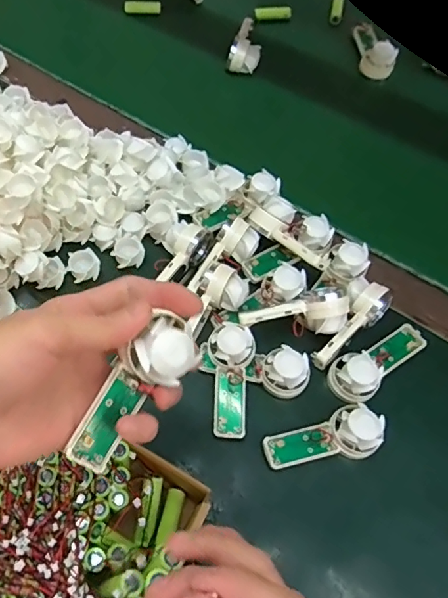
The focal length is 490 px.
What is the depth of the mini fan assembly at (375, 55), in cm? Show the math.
Opposite edges: (369, 24), (369, 79)
True size ≈ 6.9 cm
Size in pixels = 79 − 24 = 55 px
Depth = focal length × true size ÷ size in pixels = 490 × 6.9 ÷ 55 = 61.5 cm
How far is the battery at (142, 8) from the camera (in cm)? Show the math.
Opposite edges: (123, 7), (161, 8)
True size ≈ 5.1 cm
Size in pixels = √((161 − 123)² + (8 − 7)²) = 38 px
Depth = focal length × true size ÷ size in pixels = 490 × 5.1 ÷ 38 = 65.8 cm
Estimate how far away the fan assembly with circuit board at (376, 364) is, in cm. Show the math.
Opposite edges: (335, 395), (410, 325)
True size ≈ 8.7 cm
Size in pixels = √((410 − 335)² + (395 − 325)²) = 103 px
Depth = focal length × true size ÷ size in pixels = 490 × 8.7 ÷ 103 = 41.4 cm
